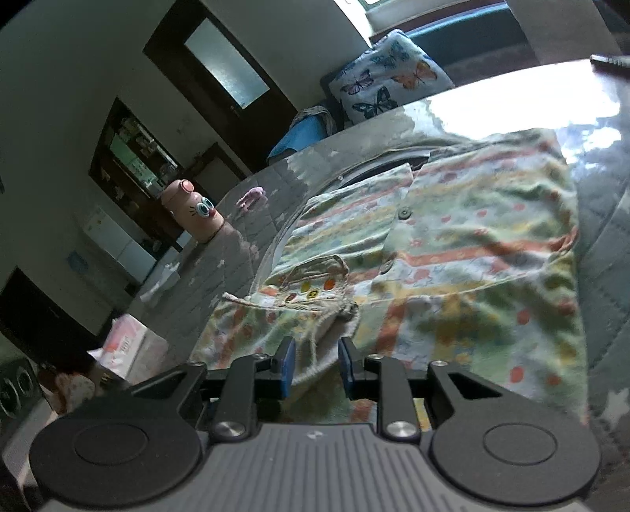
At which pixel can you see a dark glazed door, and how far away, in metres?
(228, 75), 2.225 metres

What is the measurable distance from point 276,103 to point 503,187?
2510 millimetres

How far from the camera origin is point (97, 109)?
2.493 m

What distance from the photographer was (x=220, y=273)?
0.456 metres

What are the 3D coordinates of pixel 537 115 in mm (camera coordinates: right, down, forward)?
(272, -192, 240)

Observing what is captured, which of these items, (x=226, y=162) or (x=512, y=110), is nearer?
(x=512, y=110)

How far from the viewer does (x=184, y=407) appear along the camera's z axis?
6.2 cm

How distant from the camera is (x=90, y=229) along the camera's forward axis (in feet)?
11.276

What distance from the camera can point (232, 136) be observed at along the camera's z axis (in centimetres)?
256.3

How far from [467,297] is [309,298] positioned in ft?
0.486

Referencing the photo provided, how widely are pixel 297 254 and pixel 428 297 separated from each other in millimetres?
203

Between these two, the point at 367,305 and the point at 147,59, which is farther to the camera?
the point at 147,59

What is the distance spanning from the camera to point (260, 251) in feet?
1.373

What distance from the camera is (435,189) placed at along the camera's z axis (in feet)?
0.884

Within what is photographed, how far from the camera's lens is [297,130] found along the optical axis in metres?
1.544

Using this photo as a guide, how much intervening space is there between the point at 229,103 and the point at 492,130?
111.69 inches

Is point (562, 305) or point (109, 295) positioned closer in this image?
point (562, 305)

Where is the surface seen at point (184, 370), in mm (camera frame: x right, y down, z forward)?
(-41, 30, 80)
